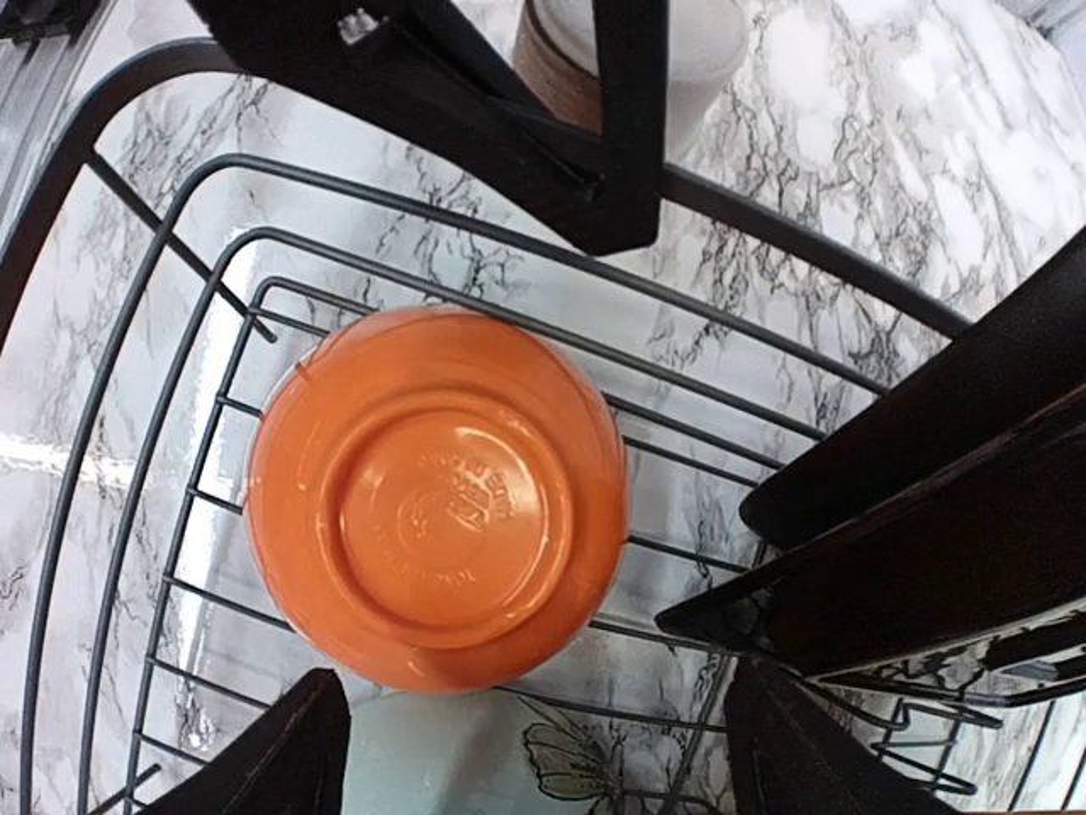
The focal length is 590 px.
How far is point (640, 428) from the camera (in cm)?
20.8
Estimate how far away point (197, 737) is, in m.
0.168
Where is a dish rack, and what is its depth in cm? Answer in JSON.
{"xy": [175, 60], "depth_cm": 8.1}
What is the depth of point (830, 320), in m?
0.227
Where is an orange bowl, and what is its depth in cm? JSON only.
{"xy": [435, 508], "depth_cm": 11.9}
